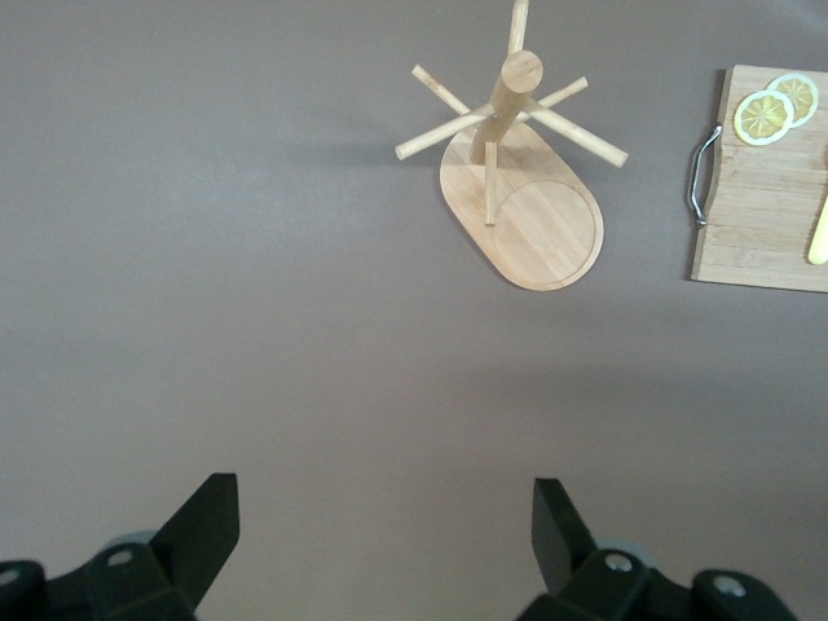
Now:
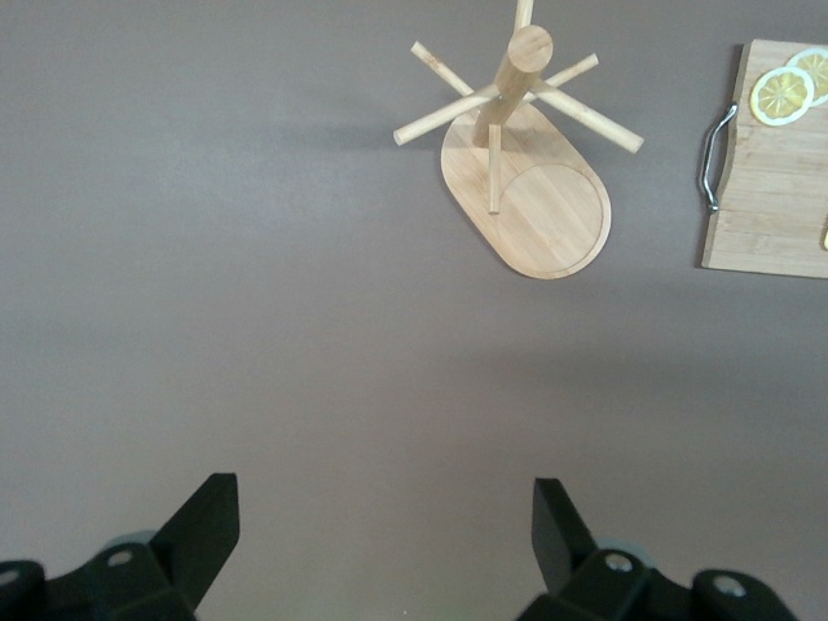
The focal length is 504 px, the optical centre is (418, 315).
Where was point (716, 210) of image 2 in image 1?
[703, 225]
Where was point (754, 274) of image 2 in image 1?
[742, 287]
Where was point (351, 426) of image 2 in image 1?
[351, 434]
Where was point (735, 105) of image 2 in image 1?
[720, 126]
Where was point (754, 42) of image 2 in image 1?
[736, 67]
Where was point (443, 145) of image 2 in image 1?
[442, 162]
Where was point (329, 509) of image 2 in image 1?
[329, 516]
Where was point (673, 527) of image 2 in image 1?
[668, 535]
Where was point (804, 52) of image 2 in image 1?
[783, 77]
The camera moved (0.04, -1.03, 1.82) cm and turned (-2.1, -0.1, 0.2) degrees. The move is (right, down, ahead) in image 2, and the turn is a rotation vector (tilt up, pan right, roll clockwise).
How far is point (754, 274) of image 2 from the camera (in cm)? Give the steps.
Match in image 1: (742, 287)
Lens distortion: small
Corrected for the turn = (742, 287) rotated by (2.1, 0.1, -0.2) degrees = (744, 267)
Parallax in x = 744 - 754 = -10 px
Pixels from centre = 744 - 418 = 326 px
Depth = (focal length * move right - pixels from centre * move ahead) / parallax = (504 * 0.04 - 326 * 1.82) / (-10) = (20.16 - 593.32) / (-10) = -573.16 / (-10) = 57.3 cm
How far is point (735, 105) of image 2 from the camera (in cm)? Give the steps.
Match in image 1: (720, 126)
Lens distortion: small
Corrected for the turn = (720, 126) rotated by (2.1, 0.1, -0.2) degrees = (725, 103)
Parallax in x = 725 - 735 = -10 px
Pixels from centre = 725 - 418 = 307 px
Depth = (focal length * move right - pixels from centre * move ahead) / parallax = (504 * 0.04 - 307 * 1.82) / (-10) = (20.16 - 558.74) / (-10) = -538.58 / (-10) = 53.9 cm
